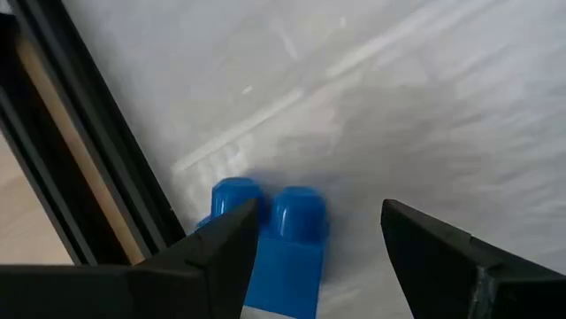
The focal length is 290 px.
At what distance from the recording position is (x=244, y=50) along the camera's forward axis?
15.9 cm

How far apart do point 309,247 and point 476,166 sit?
0.300ft

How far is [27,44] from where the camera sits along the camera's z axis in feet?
0.621

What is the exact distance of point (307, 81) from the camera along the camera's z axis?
15.4 centimetres

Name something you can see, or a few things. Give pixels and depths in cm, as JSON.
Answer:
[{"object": "small blue plastic toy brick", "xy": [282, 257], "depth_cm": 14.0}, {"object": "black frame rail", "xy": [64, 170], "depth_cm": 20.0}]

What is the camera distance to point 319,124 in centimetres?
15.6

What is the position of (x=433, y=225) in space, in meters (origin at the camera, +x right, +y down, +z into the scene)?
(0.041, 0.017, 0.078)

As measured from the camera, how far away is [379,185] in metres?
0.154

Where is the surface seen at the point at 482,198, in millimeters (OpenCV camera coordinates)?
(99, 18, 142)

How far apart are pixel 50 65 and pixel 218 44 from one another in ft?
0.350

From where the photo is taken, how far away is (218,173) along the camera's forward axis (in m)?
0.176

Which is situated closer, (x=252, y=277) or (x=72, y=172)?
(x=252, y=277)

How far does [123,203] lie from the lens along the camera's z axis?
7.16 inches

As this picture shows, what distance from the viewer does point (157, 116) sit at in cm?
18.0

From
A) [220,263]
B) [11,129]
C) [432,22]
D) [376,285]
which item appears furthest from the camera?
[11,129]

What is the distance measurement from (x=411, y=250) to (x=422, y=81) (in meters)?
0.093

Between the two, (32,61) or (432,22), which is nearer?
(432,22)

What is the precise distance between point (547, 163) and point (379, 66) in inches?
3.57
